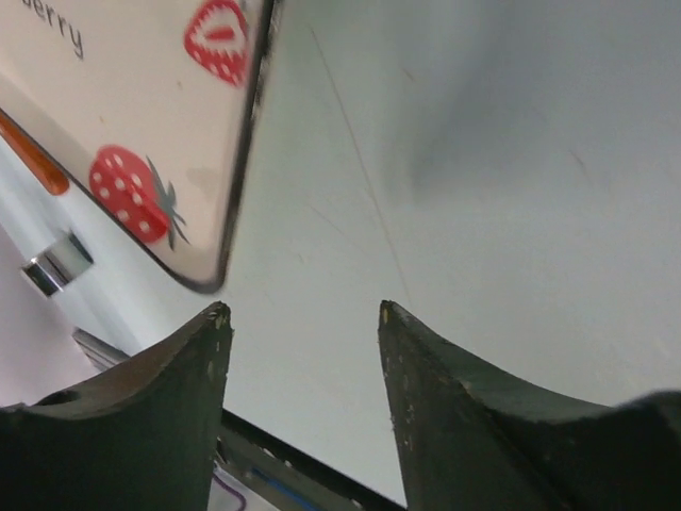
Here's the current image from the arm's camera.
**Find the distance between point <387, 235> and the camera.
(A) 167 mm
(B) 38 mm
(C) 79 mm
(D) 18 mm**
A

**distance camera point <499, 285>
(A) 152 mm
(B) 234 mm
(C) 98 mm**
A

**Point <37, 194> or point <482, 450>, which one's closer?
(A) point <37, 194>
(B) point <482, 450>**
B

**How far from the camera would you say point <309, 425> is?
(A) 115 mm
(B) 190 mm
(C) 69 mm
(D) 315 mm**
D

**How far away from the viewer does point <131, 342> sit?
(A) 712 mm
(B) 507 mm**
B

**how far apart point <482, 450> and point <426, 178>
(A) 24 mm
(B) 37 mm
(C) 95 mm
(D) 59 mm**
C

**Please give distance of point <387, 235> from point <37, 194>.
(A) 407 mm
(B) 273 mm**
A

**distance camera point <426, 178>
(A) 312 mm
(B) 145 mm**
B

